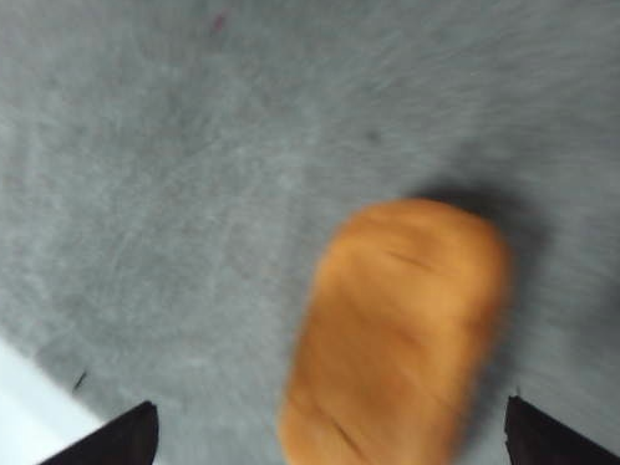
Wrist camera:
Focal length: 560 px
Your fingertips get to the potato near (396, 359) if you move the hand 1.4cm right, 0.9cm up and 1.1cm forward.
